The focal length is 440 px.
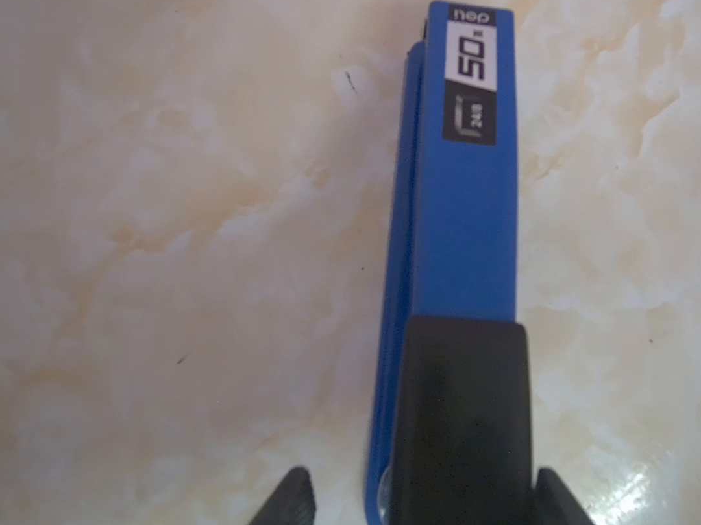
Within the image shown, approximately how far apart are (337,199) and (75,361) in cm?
9.4

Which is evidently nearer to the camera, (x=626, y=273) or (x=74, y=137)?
(x=626, y=273)

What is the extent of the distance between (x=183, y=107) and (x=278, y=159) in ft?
0.115

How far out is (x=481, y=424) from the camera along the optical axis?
0.081 metres

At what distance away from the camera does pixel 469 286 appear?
90mm

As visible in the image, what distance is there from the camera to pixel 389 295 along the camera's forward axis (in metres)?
0.138

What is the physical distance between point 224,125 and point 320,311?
0.066m

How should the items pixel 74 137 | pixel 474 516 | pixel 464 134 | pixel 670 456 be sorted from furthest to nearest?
1. pixel 74 137
2. pixel 670 456
3. pixel 464 134
4. pixel 474 516

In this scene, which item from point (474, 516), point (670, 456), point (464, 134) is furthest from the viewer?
point (670, 456)

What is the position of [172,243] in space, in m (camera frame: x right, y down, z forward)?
(-0.055, -0.006, 0.151)

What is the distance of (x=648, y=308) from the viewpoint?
0.134 metres

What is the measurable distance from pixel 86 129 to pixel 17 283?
5.0 cm

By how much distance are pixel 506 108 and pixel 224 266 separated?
0.322ft

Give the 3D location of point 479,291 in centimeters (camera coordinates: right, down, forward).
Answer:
(2.8, 0.6, 9.0)

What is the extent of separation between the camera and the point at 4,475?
15.4 cm

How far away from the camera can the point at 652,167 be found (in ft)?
0.444

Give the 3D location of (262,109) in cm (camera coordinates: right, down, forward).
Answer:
(-2.8, -4.8, 15.0)

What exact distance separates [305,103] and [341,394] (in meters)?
0.090

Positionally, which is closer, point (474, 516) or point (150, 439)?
point (474, 516)

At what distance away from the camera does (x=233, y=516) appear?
0.479ft

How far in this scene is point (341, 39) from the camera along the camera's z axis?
0.148 meters

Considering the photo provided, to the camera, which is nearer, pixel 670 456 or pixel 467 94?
pixel 467 94

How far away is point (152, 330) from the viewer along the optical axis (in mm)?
151
